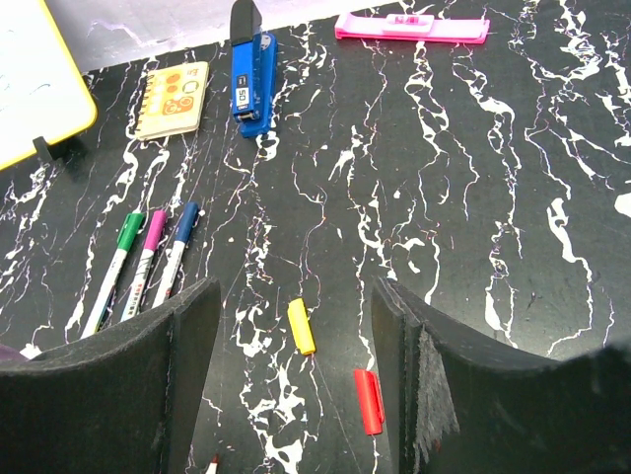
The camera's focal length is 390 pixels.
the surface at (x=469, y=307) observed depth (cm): 28
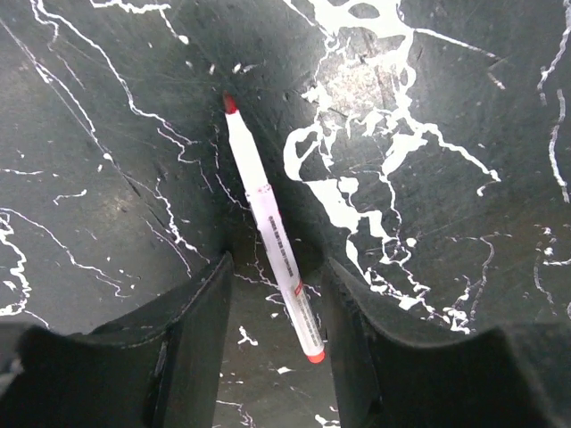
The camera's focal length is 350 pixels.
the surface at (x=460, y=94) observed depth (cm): 12
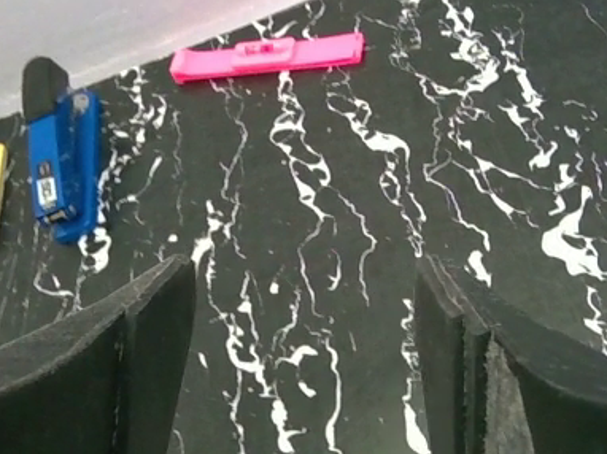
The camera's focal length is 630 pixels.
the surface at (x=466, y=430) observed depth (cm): 10
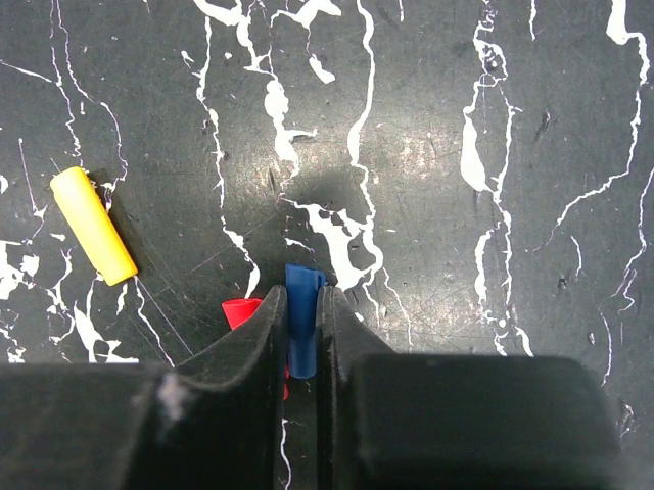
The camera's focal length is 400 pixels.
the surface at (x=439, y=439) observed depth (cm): 3
